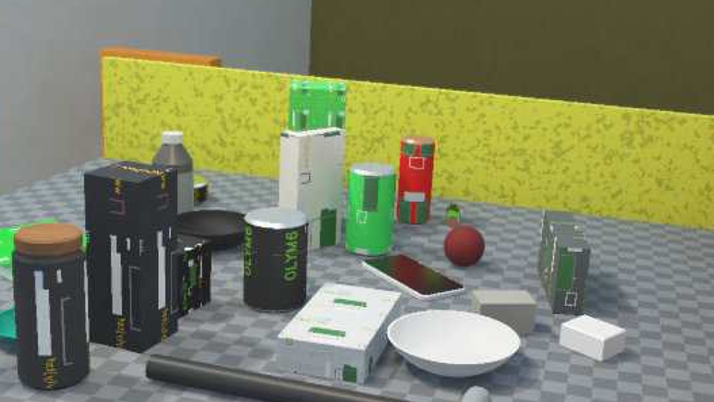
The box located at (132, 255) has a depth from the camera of 97.0 centimetres.
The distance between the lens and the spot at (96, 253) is 98.8 centimetres.
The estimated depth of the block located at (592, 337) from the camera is 102.4 centimetres.
